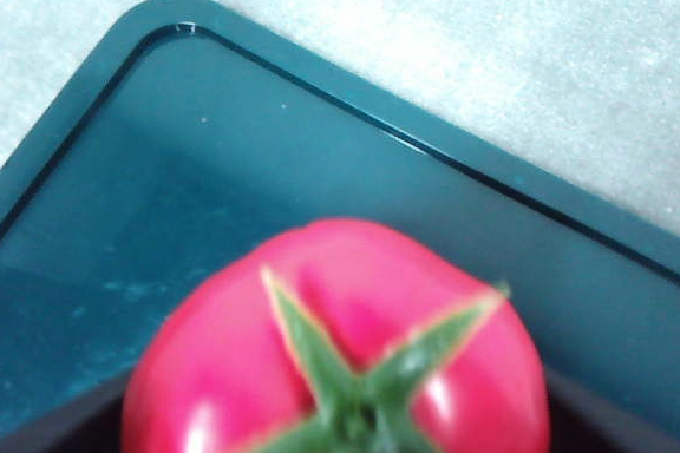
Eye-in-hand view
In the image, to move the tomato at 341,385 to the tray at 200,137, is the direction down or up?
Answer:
up
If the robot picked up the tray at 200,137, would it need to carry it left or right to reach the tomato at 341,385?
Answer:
right
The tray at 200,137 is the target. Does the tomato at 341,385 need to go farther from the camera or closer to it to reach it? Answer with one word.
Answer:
farther
